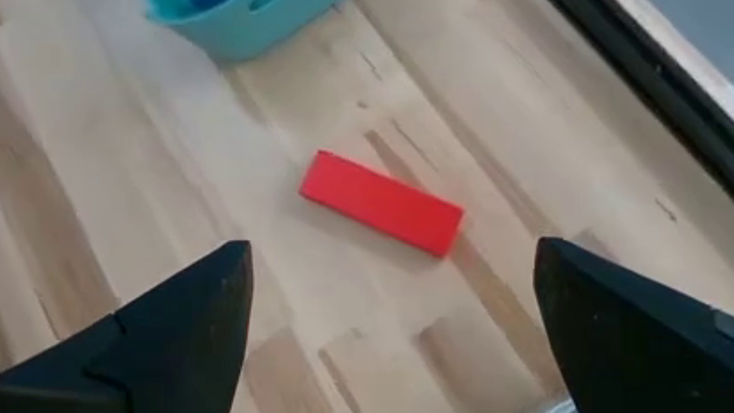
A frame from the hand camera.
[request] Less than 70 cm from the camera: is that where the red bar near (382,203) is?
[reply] Yes.
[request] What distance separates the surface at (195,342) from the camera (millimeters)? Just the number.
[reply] 77
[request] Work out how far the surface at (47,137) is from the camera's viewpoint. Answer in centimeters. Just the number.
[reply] 37.8
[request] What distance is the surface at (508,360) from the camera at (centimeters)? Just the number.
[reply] 31.4
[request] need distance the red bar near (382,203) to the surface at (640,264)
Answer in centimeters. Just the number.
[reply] 14.1
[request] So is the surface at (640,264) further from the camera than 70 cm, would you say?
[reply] No.
